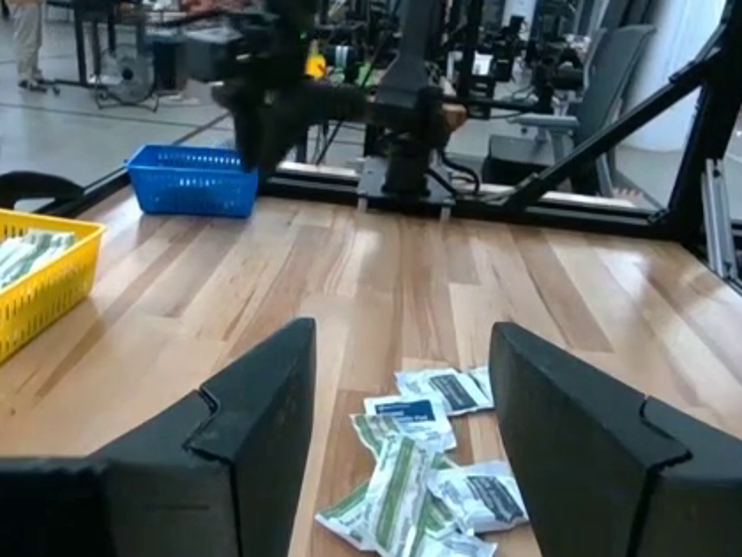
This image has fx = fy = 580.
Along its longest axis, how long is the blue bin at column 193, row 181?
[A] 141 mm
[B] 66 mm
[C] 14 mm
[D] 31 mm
A
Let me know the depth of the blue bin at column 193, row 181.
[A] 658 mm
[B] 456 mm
A
